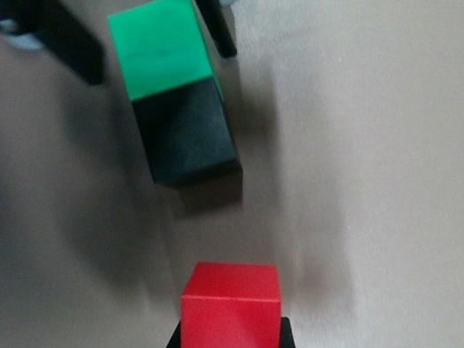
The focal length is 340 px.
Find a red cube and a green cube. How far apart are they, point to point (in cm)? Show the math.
Red cube: pixel (231, 322), depth ≈ 11.8 cm
Green cube: pixel (158, 43), depth ≈ 13.0 cm
Difference in the image plane ≈ 10.7 cm
Depth difference = 13.0 − 11.8 = 1.2 cm
Straight-line distance = √(difference in the image plane² + depth difference²) = √(10.7² + 1.2²) = 10.8 cm
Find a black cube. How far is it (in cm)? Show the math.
Location: (186, 131)
Edges: (132, 104), (217, 79)
Span in pixels = √((217 − 132)² + (104 − 79)²) = 89 px
Physical span ≈ 3.4 cm
Depth = focal length × physical span / span in pixels = 340 × 3.4 / 89 = 13.0 cm
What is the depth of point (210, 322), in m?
0.118
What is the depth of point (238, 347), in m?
0.119
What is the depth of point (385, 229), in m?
0.168
